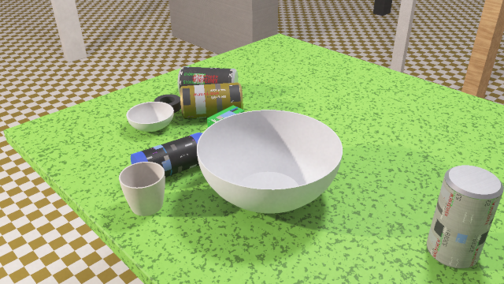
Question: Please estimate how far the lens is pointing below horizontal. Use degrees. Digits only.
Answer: 32

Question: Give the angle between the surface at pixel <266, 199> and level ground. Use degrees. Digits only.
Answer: 79

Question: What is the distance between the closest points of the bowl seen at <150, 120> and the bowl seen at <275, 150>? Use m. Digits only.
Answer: 0.16

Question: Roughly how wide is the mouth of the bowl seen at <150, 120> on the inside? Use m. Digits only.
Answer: 0.08

